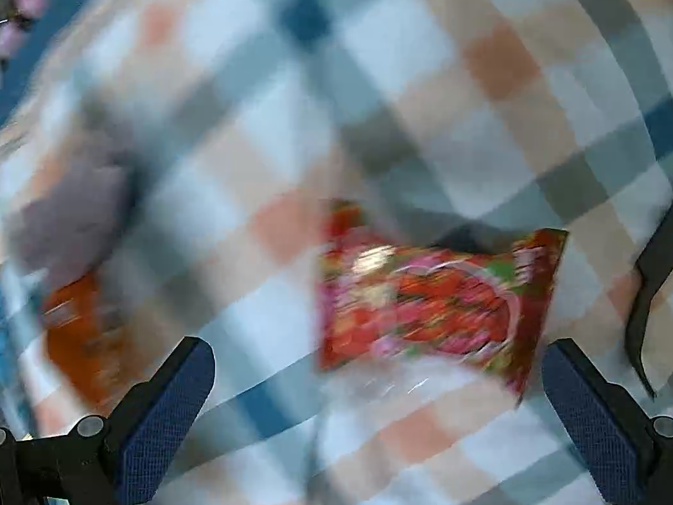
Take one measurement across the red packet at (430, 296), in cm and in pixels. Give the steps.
Physical span ≈ 9.4 cm
Edge pixels: (323, 280), (546, 315)
Apparent span = √((546 − 323)² + (315 − 280)²) = 226 px
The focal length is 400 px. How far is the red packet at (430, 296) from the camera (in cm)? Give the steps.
Distance from the camera = focal length × physical span ÷ apparent span = 400 × 9.4 ÷ 226 = 16.6 cm
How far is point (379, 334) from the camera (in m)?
0.158
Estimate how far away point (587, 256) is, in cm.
16.2
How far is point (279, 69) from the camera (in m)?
0.155
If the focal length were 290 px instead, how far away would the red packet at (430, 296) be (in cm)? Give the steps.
Distance from the camera = focal length × physical span ÷ apparent span = 290 × 9.4 ÷ 226 = 12.1 cm
